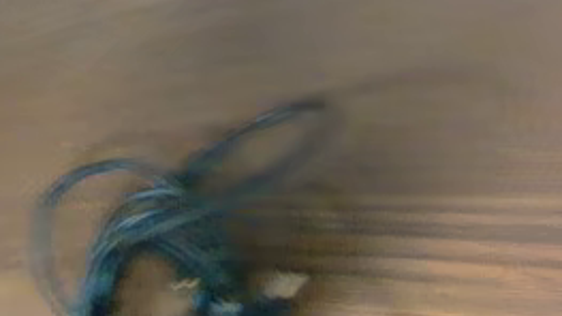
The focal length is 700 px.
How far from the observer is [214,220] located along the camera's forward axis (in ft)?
1.187

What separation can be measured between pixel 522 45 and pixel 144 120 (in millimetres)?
215

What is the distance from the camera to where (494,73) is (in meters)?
0.308

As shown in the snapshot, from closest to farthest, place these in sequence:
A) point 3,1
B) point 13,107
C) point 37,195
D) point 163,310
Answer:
point 163,310 → point 37,195 → point 13,107 → point 3,1

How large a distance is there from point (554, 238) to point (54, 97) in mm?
331

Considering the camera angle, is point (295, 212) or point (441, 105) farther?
point (295, 212)

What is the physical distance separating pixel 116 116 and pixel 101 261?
10.1 cm

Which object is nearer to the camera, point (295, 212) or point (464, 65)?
point (464, 65)

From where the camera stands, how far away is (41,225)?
1.434 ft

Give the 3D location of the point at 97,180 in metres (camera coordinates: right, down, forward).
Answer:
(-0.114, 0.014, 0.420)

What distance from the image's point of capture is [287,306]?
12.78 inches

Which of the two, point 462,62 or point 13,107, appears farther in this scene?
point 13,107

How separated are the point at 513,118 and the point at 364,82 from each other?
2.90 inches

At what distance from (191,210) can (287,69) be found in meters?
0.089

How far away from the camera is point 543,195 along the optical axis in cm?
28.2

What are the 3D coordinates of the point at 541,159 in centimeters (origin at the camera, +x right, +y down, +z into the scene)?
(10.3, 0.1, 28.7)

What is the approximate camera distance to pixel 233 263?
0.349 meters

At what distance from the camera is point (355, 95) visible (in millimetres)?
340

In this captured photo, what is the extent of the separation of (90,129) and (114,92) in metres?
0.028

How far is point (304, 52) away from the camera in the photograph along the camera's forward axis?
1.195 ft

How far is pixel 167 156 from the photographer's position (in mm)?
394

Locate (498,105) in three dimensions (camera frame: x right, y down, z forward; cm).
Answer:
(9.1, -2.2, 30.2)

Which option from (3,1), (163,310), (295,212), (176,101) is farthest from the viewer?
(3,1)
